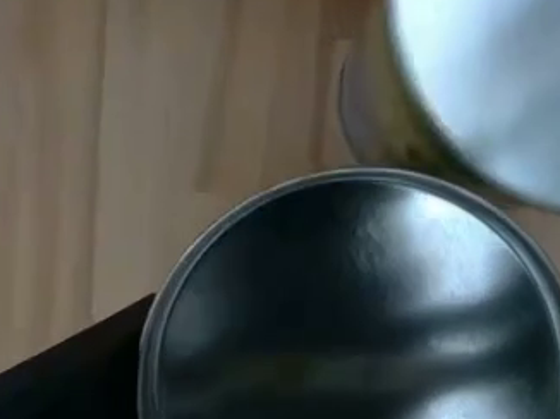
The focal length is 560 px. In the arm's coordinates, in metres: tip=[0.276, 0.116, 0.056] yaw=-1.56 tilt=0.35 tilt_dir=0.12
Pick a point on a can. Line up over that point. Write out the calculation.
Can: at (366, 352)
Spot straight below the gripper: (359, 326)
Error right in the picture ≈ 0.000 m
Error up in the picture ≈ 0.000 m
Picture right, in the arm's axes = (cos(yaw), sin(yaw)) = (cos(-1.56), sin(-1.56)) = (0.011, -1.000)
Picture up, in the arm's axes = (-sin(yaw), cos(yaw)) = (1.000, 0.011)
Move = error right × picture right + error up × picture up = 0.000 × (0.011, -1.000) + 0.000 × (1.000, 0.011) = (0.000, 0.000) m
New position = tip + move = (0.276, 0.116) + (0.000, 0.000) = (0.276, 0.116) m
Distance to move = √(0.000² + 0.000²) = 0.000 m
Lined up already (within 0.02 m)? 0.000 < 0.02, so yes
